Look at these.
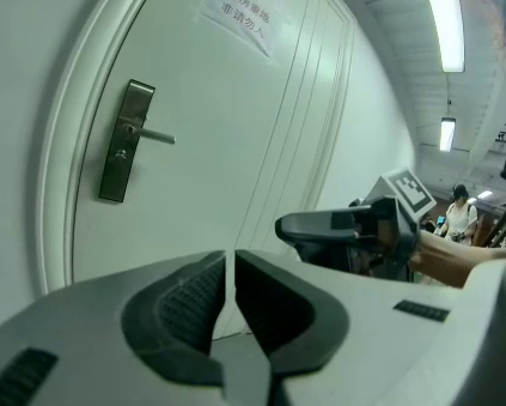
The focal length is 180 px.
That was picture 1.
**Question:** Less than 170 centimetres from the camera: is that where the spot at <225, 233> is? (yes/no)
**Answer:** Yes.

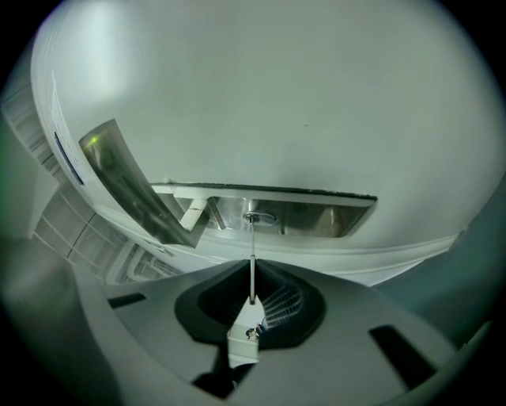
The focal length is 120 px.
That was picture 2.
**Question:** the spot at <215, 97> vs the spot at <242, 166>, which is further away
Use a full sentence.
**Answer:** Ranking the spot at <215, 97> and the spot at <242, 166> by depth, the farther comes out as the spot at <242, 166>.

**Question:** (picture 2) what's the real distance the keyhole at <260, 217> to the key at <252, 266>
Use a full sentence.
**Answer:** The distance of the keyhole at <260, 217> from the key at <252, 266> is about 5.1 centimetres.

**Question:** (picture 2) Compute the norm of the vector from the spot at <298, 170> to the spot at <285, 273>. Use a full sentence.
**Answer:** The straight-line distance between the spot at <298, 170> and the spot at <285, 273> is 7.8 centimetres.

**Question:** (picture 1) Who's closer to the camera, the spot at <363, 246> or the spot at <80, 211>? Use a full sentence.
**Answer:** Depth-wise, of the spot at <363, 246> and the spot at <80, 211>, the nearer is the spot at <363, 246>.

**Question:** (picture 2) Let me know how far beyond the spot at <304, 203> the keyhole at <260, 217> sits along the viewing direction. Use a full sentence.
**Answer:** Measured from the camera, the keyhole at <260, 217> sits behind the spot at <304, 203> by 2.5 centimetres.

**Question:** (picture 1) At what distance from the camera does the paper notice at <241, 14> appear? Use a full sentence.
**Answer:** The paper notice at <241, 14> appears at a camera distance of 40.3 centimetres.

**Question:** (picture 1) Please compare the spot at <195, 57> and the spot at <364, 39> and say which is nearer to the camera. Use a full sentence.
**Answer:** Between the spot at <195, 57> and the spot at <364, 39>, the one that comes first in depth is the spot at <195, 57>.

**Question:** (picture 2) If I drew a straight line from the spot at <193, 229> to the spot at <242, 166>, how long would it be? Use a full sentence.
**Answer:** The 3D distance between the spot at <193, 229> and the spot at <242, 166> comes to 9.2 centimetres.

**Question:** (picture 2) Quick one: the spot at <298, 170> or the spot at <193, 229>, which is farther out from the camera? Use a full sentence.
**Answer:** Comparing the spot at <193, 229> with the spot at <298, 170>, the object at greater depth is the spot at <193, 229>.

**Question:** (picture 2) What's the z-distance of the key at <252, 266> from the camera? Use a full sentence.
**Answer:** In camera coordinates, the key at <252, 266> has a depth of 10.0 centimetres.

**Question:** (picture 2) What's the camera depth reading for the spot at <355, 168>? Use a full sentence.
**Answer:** The distance between the lens and the spot at <355, 168> is 7.6 centimetres.

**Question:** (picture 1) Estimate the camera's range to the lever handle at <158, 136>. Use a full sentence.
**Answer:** The lever handle at <158, 136> appears at a camera distance of 38.4 centimetres.

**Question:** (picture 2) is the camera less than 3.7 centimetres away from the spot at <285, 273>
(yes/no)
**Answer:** No.

